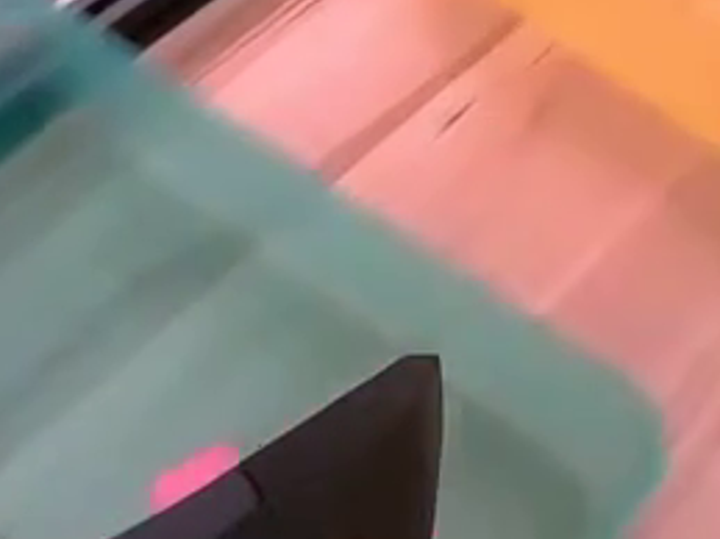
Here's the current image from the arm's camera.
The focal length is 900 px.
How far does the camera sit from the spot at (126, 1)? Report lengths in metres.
Around 0.358 metres

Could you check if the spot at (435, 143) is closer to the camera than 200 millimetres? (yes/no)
No

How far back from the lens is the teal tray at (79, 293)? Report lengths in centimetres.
Around 32.5 centimetres

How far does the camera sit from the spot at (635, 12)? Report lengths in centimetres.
Around 28.2 centimetres

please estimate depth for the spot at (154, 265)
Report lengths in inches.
Around 12.8 inches

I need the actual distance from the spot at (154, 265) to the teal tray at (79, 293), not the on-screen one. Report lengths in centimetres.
Around 2.5 centimetres

